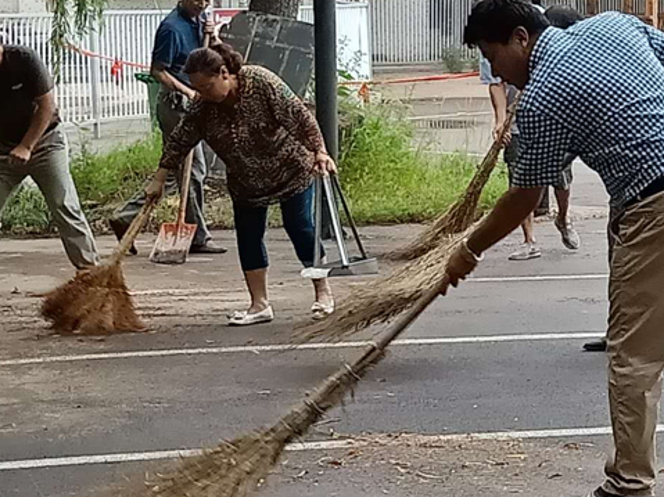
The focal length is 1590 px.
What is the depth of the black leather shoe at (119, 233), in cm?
1189.1
